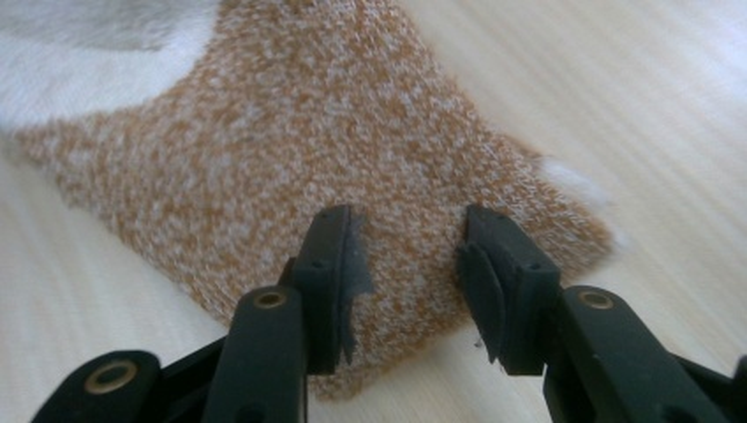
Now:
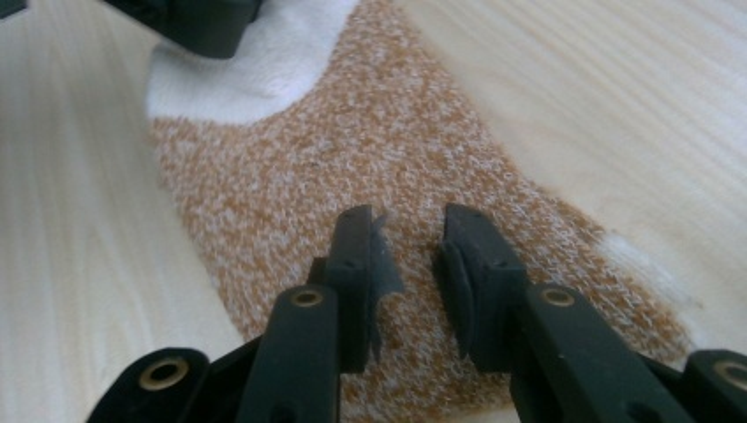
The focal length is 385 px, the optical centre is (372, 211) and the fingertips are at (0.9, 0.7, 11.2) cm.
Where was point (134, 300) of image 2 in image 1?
[56, 275]
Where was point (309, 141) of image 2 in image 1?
[234, 113]
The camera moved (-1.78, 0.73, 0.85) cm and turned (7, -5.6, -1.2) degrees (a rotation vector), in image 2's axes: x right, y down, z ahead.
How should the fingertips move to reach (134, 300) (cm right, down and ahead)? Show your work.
Match in image 1: (56, 275)
Lens distortion: small
Corrected for the turn = (56, 275) rotated by (-7, 5.6, 1.2) degrees = (106, 312)
Parallax in x = 106 - 134 = -28 px
Pixels from centre = 106 - 372 = -266 px
Depth = (focal length · move right - pixels from centre · move ahead) / parallax = (385 · (-1.78) - (-266) · 0.85) / (-28) = (-685.3 - (-226.1)) / (-28) = -459.2 / (-28) = 16.4 cm
Right of the camera ≈ -10.3 cm
Down from the camera ≈ 3.8 cm
From the fingertips = (right, down, depth) - fingertips = (-10.3, 3.8, 16.4) - (0.9, 0.7, 11.2) = (-11.2, 3.1, 5.2) cm
Is that point where the fingertips would close? no
